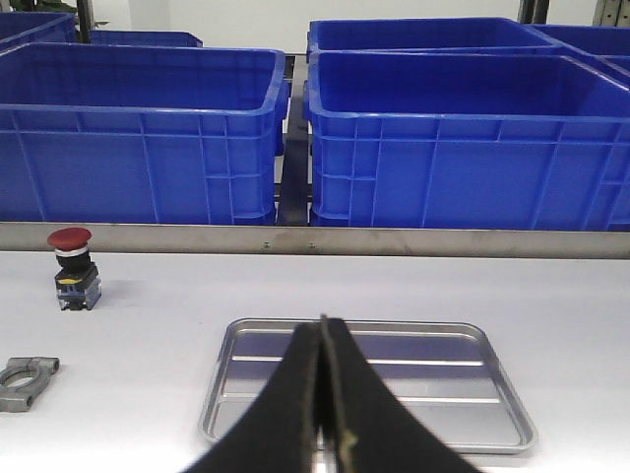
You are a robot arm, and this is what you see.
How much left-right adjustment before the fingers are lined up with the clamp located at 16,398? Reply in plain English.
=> 22.1 centimetres to the left to line up with the clamp located at 16,398.
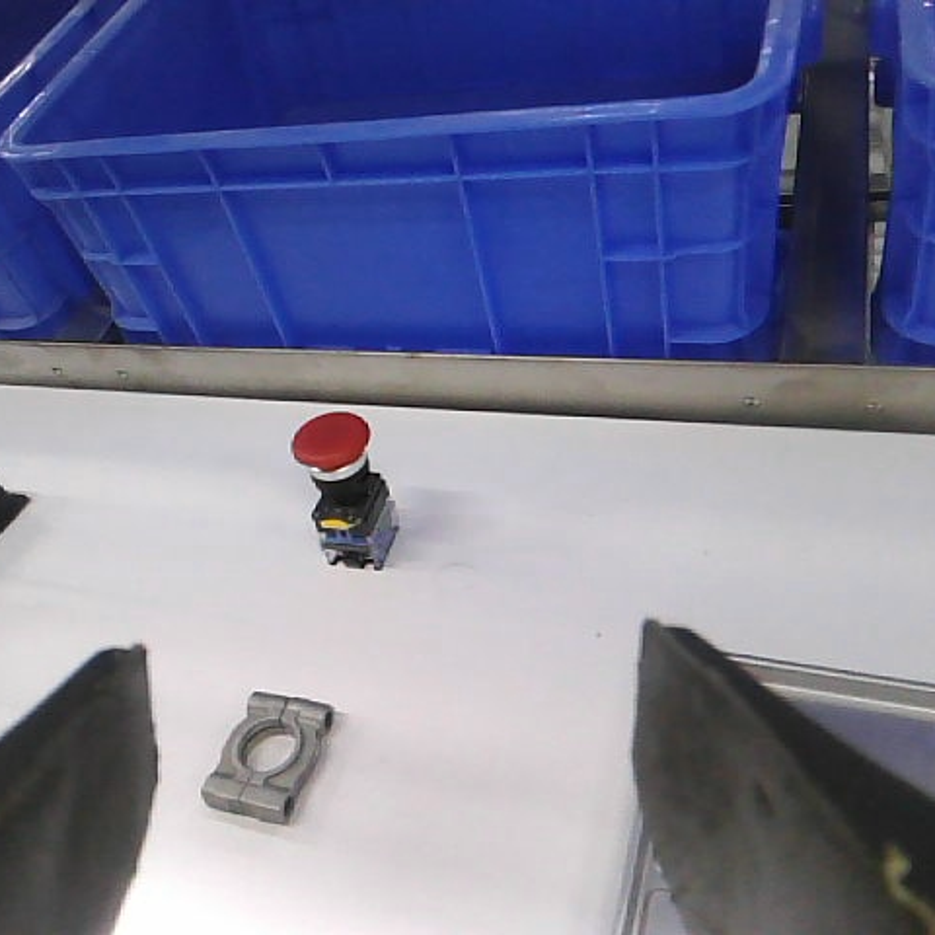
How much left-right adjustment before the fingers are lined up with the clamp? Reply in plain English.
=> 5.0 centimetres to the left to line up with the clamp.
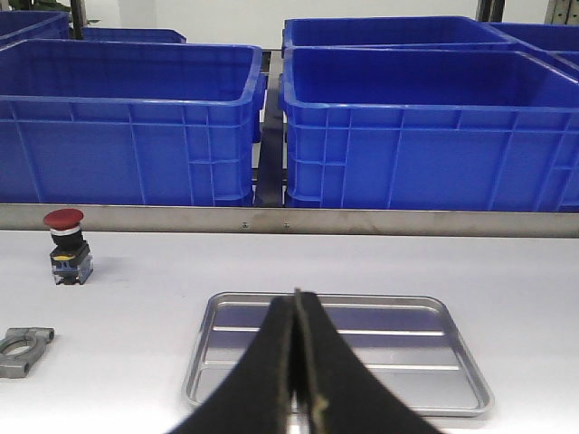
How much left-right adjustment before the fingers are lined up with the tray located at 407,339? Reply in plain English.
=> 10.5 centimetres to the right to line up with the tray located at 407,339.
